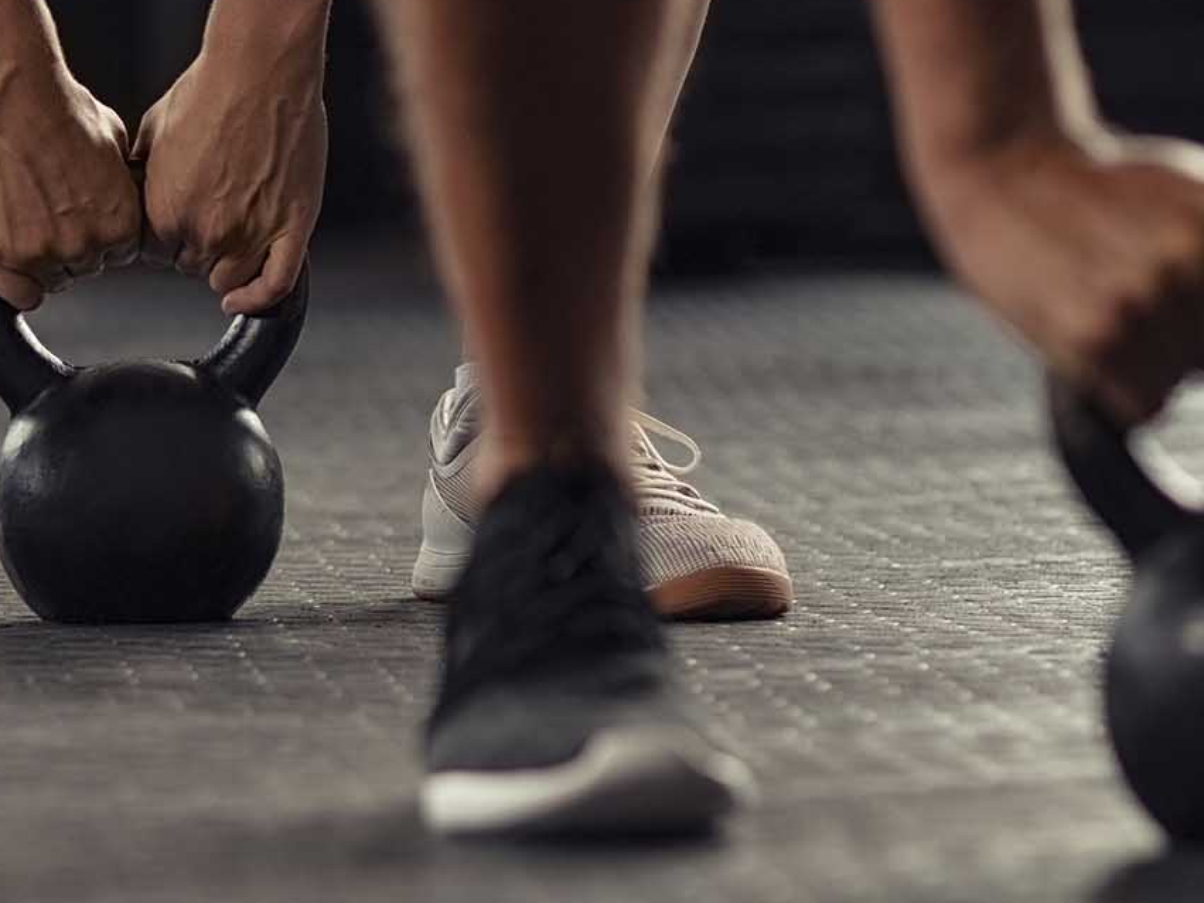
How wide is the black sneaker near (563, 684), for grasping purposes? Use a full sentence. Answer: The breadth of the black sneaker near (563, 684) is about 0.12 metres.
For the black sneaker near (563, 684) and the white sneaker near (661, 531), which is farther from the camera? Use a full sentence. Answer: Comparing the white sneaker near (661, 531) and the black sneaker near (563, 684), the more distant object is the white sneaker.
